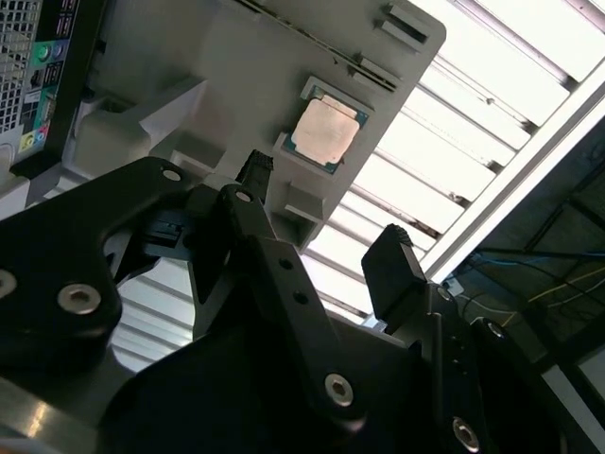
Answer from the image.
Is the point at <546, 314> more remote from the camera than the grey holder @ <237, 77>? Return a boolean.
True
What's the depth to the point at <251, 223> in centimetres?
10.3 cm.
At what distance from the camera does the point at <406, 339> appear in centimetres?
10.8 cm.
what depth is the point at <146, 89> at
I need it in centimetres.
28.9 cm.
